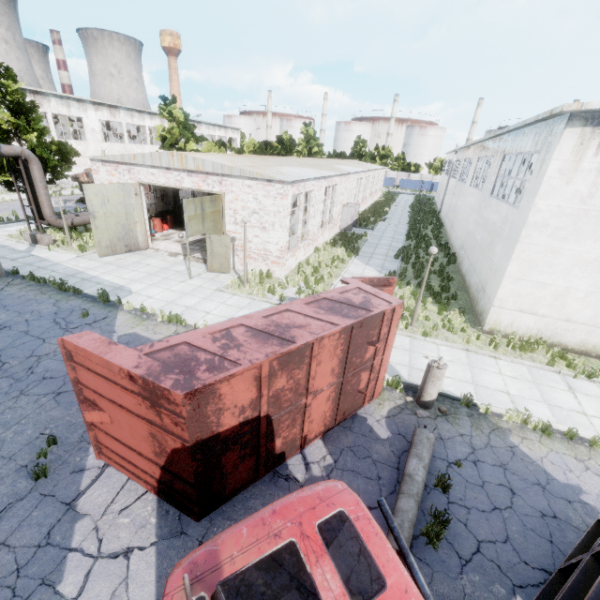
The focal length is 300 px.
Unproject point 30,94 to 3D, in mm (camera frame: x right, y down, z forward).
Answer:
(-28076, -21436, 31250)

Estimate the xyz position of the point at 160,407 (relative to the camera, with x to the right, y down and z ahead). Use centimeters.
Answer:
(-208, 161, 449)

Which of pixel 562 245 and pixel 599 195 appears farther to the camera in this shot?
pixel 562 245

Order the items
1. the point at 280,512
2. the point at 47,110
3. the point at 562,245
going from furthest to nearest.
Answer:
the point at 47,110 > the point at 562,245 > the point at 280,512

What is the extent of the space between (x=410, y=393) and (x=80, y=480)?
27.3 feet

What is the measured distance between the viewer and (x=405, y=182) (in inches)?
2862

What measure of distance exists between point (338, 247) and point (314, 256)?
3.71m

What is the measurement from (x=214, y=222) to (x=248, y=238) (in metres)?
1.94

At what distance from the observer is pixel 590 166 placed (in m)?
9.52

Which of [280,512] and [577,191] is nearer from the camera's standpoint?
[280,512]

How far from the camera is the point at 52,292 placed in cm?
1300

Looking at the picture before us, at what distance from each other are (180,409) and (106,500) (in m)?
3.31

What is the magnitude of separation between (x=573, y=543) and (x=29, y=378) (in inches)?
523

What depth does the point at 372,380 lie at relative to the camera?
26.6ft

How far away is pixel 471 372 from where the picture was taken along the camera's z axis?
33.5 ft

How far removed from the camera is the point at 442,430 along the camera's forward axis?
310 inches

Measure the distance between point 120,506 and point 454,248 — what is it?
82.3ft

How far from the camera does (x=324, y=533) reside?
3742 mm

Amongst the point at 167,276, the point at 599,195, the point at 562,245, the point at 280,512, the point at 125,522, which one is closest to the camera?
the point at 280,512

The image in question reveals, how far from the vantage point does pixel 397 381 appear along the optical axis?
9.10 meters

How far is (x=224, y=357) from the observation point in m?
4.92

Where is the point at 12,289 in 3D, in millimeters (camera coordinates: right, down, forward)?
(-12399, -465, 12945)

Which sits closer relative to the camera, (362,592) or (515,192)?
(362,592)
